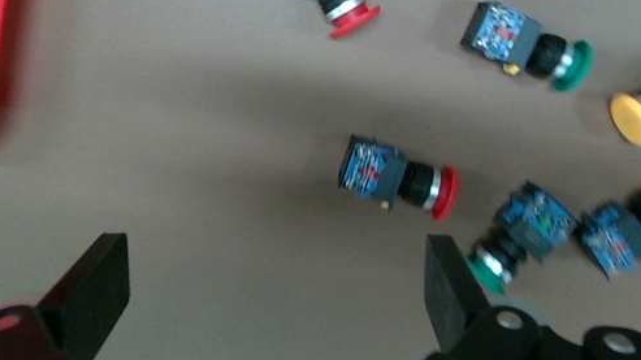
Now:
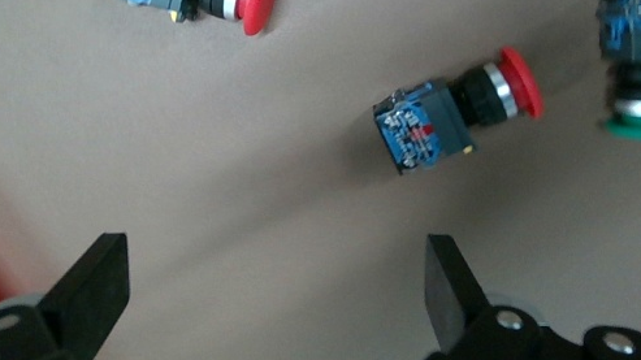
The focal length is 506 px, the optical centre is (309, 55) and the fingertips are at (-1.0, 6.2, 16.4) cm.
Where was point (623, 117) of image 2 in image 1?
[476, 258]
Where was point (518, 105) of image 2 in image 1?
[433, 205]
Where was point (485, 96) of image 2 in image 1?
[422, 185]
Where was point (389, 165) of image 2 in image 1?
[329, 175]
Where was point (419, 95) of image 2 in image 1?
[388, 153]
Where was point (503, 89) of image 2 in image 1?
[435, 190]
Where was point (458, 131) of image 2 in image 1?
[390, 191]
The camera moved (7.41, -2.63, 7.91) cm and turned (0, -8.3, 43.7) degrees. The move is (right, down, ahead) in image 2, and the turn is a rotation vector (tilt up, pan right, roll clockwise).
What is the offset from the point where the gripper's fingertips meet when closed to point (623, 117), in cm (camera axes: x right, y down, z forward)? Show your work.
Match in image 1: (476, 258)
Lens distortion: small
With the camera's turn undone = (476, 258) rotated by (0, 8.3, -43.7) degrees = (660, 61)
Parallax in y = 61 - 117 = -56 px
Pixels from centre = 61 - 55 = 6 px
Depth = (focal length * move down - pixels from centre * move ahead) / parallax = (506 * (-2.63) - 6 * 7.91) / (-56) = (-1330.78 - 47.46) / (-56) = -1378.24 / (-56) = 24.6 cm
Right of the camera: about 15.4 cm
Down from the camera: about 3.1 cm
From the fingertips = (right, down, depth) - fingertips = (15.4, 3.1, 24.6) - (-1.0, 6.2, 16.4) = (16.4, -3.1, 8.2) cm
Between the fingers? no
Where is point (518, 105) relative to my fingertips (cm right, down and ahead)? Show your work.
Match in image 1: (433, 205)
Lens distortion: small
With the camera's turn undone = (433, 205) rotated by (0, 8.3, -43.7) degrees = (583, 51)
Parallax in x = 583 - 518 = 65 px
Pixels from centre = 583 - 309 = 274 px
Depth = (focal length * move right - pixels from centre * move ahead) / parallax = (506 * 7.41 - 274 * 7.91) / 65 = (3749.46 - 2167.34) / 65 = 1582.12 / 65 = 24.3 cm
Right of the camera = (x - centre x) * depth / focal length = (518 - 309) * 24.3 / 506 = 10.0 cm
Down from the camera = (y - centre y) * depth / focal length = (105 - 55) * 24.3 / 506 = 2.4 cm
From the fingertips = (right, down, depth) - fingertips = (10.0, 2.4, 24.3) - (-1.0, 6.2, 16.4) = (11.0, -3.8, 7.9) cm
Between the fingers? no
